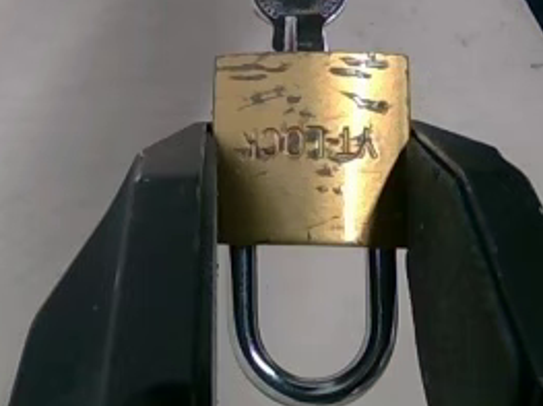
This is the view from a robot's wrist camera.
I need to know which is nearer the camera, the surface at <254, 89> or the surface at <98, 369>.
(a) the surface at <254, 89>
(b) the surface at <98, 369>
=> b
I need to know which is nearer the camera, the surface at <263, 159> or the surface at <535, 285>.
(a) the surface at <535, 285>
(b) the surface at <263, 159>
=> a
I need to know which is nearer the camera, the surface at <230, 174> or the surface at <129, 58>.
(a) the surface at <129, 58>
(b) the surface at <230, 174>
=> b
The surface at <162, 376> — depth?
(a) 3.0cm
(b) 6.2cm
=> b
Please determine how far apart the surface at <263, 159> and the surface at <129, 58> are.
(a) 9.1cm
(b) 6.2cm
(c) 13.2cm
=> c
